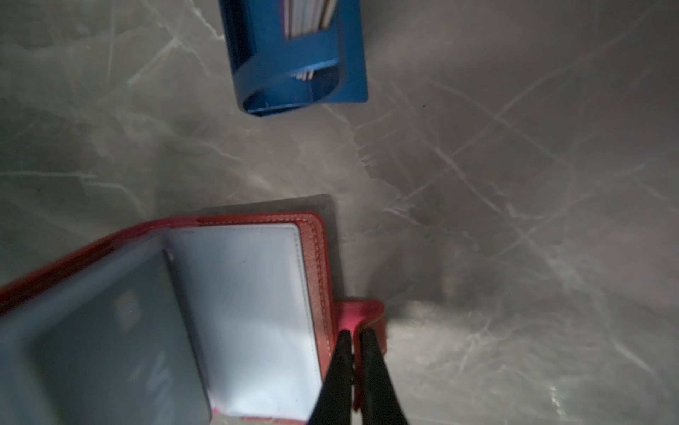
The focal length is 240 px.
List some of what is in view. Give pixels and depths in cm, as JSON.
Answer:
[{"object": "card holder", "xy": [315, 257], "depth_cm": 10.4}]

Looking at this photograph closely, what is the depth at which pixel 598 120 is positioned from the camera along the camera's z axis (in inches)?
3.27

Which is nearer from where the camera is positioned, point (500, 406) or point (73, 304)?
point (73, 304)

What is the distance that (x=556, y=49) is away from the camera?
0.080m

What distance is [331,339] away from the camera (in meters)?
0.109

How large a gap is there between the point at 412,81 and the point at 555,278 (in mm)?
93

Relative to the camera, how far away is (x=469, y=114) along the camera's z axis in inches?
3.44

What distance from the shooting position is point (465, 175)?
0.092m

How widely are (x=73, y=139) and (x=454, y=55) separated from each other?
6.52 inches

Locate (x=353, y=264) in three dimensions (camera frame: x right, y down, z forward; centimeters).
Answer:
(0.3, 2.3, 10.6)

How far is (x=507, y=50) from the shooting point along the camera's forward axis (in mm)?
81

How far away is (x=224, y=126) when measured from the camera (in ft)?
0.324

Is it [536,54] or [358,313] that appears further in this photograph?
[358,313]

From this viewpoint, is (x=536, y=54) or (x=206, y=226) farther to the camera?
(x=206, y=226)

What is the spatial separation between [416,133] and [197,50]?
0.091 meters

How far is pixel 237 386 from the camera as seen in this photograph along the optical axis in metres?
0.124

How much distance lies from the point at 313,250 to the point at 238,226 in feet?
0.114

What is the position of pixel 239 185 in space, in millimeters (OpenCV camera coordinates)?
(-47, -9, 104)
